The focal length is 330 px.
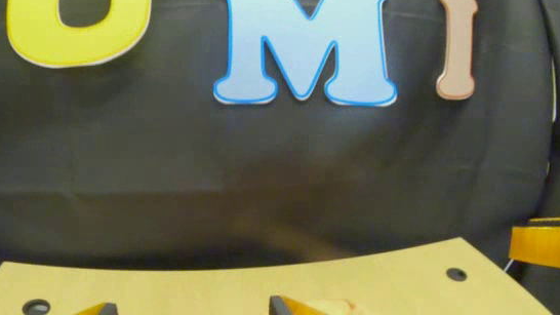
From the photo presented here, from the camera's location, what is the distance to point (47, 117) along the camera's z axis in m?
0.492

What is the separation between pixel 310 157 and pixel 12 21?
2.160ft

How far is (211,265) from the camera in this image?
0.656m

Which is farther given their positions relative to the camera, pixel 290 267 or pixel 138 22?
pixel 290 267

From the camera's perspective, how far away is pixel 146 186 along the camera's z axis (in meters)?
0.575

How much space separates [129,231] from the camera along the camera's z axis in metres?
0.587

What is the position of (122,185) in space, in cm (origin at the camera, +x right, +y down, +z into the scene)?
(-29.3, 5.9, 56.2)

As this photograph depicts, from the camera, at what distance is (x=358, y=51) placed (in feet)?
1.942

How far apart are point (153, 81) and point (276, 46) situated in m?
0.231

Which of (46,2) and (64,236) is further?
(64,236)

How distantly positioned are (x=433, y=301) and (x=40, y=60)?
0.910m

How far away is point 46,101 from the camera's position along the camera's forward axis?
0.485 metres

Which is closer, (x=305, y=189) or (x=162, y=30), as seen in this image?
(x=162, y=30)

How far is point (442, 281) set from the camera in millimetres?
606

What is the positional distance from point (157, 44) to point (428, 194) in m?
0.710

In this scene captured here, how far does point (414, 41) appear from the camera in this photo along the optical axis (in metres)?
0.639

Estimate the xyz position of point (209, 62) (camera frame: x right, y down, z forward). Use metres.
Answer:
(-0.119, -0.196, 0.556)

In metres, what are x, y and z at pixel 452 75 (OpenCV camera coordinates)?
(0.427, -0.216, 0.686)

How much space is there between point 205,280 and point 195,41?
0.522 metres

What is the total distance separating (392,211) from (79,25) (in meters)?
0.794

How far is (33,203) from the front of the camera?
1.684ft
